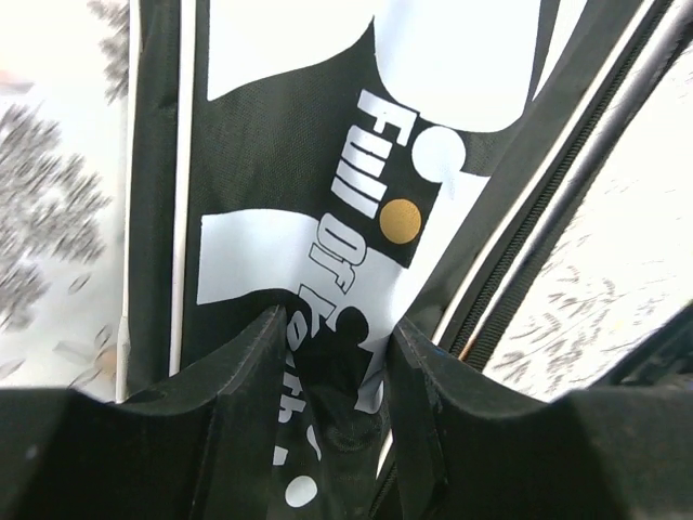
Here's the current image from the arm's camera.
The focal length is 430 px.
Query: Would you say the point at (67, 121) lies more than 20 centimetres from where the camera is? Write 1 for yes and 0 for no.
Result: 0
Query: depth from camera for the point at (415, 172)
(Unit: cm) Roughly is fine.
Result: Maybe 12 centimetres.
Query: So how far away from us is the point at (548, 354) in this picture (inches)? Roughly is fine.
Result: The depth is 10 inches.
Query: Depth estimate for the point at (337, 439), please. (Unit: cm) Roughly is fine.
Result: Maybe 16 centimetres.
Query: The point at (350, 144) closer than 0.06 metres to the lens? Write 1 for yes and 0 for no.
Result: 0
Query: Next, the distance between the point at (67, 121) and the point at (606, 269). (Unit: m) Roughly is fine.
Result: I'd say 0.28 metres.
